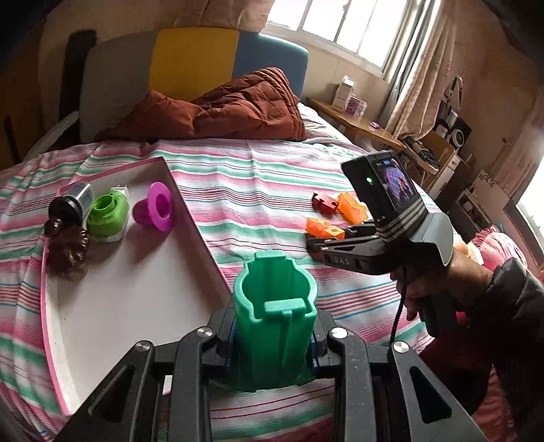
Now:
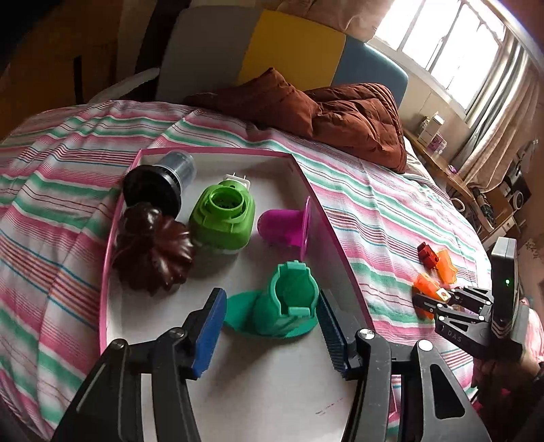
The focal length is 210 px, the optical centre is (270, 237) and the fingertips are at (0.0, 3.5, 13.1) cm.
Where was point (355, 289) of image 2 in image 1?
[200, 240]
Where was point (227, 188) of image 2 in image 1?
[106, 196]
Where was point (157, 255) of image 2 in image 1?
[67, 250]
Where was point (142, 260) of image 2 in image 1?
[59, 255]
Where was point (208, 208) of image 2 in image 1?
[93, 212]
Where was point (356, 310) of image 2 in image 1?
[206, 259]
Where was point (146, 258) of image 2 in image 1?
[61, 253]
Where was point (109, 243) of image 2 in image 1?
[44, 253]
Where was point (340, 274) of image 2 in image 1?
[194, 235]
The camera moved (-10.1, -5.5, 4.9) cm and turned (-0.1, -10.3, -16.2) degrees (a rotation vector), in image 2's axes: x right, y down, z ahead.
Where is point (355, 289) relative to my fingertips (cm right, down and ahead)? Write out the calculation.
Same point in image 1: (200, 240)
Lens distortion: too large to triangulate
Depth ≈ 16.1 cm
Right of the camera ≈ 7.2 cm
Down from the camera ≈ 4.3 cm
From the fingertips = (right, down, depth) - fingertips = (7.2, 4.3, 16.1) - (0.0, 3.5, 13.1) = (7.2, 0.8, 3.0) cm
Is that point where the fingertips would close? no
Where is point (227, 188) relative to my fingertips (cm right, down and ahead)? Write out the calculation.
Same point in image 1: (106, 196)
Lens distortion: too large to triangulate
Depth ≈ 16.6 cm
Right of the camera ≈ -3.5 cm
Down from the camera ≈ -4.1 cm
From the fingertips = (right, down, depth) - fingertips = (-3.5, -4.1, 16.6) - (0.0, 3.5, 13.1) = (-3.5, -7.6, 3.5) cm
Is that point where the fingertips would close? no
